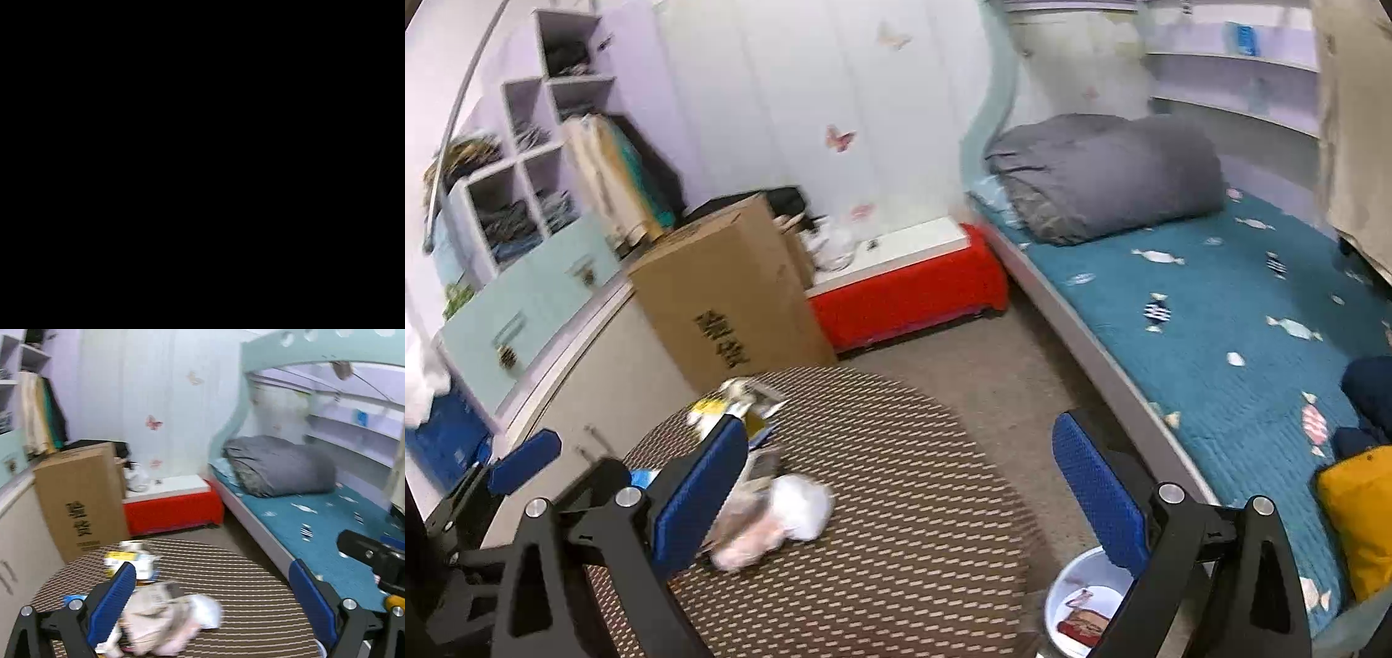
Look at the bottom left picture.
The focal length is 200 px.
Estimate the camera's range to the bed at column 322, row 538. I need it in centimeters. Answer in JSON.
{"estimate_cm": 89.2}
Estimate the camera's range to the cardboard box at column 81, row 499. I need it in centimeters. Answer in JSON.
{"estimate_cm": 89.8}
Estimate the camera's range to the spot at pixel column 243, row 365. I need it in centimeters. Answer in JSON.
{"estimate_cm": 146.8}
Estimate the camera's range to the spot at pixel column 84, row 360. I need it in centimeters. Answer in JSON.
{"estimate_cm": 110.4}
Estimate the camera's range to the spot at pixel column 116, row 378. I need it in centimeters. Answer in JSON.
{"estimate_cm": 127.3}
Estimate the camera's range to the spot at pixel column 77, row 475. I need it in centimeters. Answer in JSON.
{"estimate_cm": 84.0}
